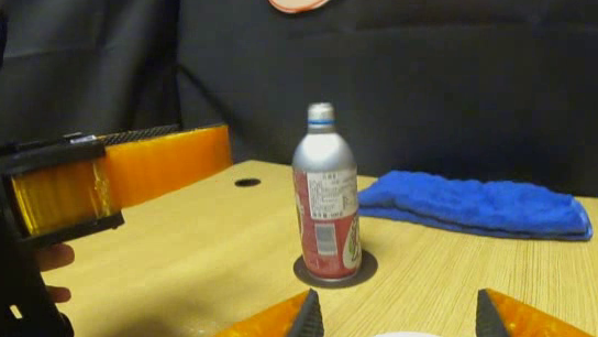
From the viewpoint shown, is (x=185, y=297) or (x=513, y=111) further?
(x=513, y=111)

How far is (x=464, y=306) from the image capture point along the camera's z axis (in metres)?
0.28

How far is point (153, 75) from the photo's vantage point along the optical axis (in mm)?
952

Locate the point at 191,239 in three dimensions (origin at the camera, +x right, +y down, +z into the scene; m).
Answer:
(-0.165, 0.119, 0.503)

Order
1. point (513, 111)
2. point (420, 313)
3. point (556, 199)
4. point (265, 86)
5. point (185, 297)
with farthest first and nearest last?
point (265, 86) > point (513, 111) > point (556, 199) > point (185, 297) > point (420, 313)

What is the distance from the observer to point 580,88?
1.254 ft

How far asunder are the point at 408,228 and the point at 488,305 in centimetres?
35.5

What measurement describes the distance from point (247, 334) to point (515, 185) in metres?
0.52

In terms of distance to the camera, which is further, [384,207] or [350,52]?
[350,52]

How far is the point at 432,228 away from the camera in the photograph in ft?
1.50

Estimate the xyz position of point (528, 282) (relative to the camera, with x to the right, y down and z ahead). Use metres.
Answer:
(0.226, 0.141, 0.290)

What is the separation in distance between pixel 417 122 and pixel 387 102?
7.1cm

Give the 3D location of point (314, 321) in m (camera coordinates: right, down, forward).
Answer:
(0.003, 0.074, 0.140)

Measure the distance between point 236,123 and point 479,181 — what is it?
641mm

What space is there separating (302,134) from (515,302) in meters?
0.70

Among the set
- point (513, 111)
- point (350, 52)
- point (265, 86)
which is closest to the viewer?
point (513, 111)

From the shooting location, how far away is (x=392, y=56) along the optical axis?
588 millimetres

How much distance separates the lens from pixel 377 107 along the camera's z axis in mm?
645

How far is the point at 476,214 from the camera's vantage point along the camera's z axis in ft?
1.39

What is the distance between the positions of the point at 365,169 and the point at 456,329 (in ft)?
1.60

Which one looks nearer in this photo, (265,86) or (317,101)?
(317,101)

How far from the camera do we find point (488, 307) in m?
0.12

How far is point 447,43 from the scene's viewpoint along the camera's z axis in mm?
509
